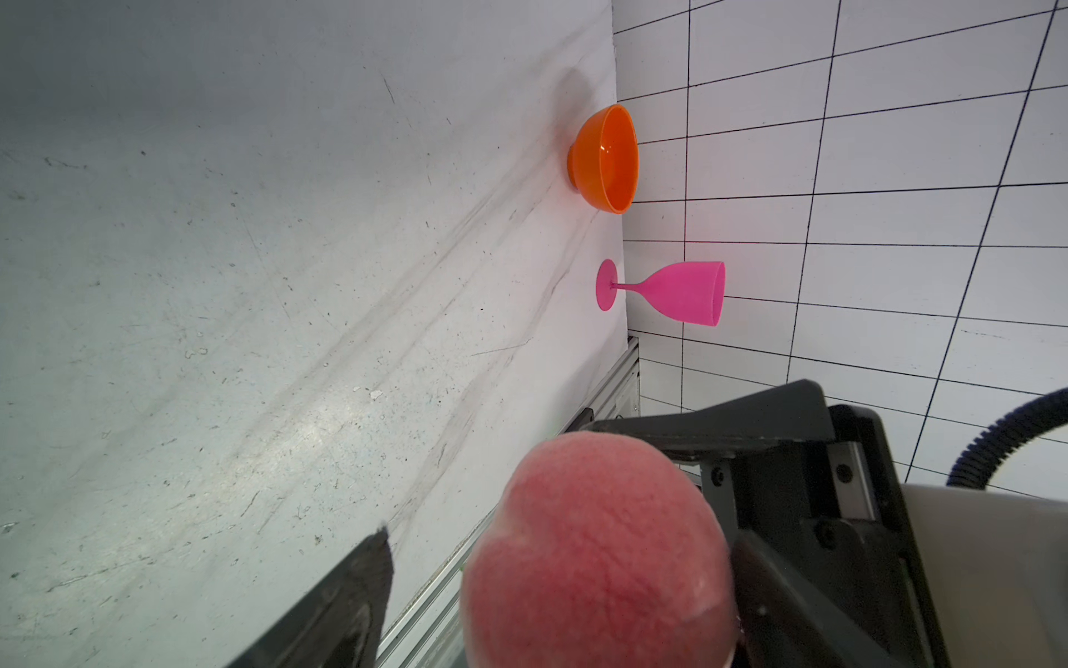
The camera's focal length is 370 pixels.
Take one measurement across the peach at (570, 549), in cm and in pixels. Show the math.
Real span: about 5.8 cm
Edges: (473, 549), (727, 549)
Apparent span = 727 - 473 = 254 px
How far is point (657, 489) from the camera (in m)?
0.085
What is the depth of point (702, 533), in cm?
8.2
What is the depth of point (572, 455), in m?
0.092
